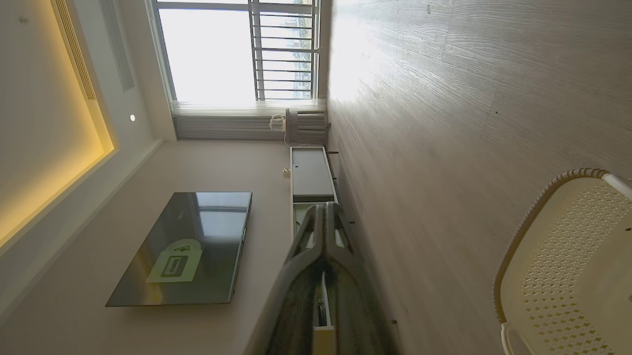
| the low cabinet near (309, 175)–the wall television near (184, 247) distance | 1.04 meters |
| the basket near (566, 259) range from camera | 0.40 meters |
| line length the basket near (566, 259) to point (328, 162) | 2.12 meters |
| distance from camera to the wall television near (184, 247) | 2.02 meters |
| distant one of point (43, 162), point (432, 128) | Point (43, 162) |
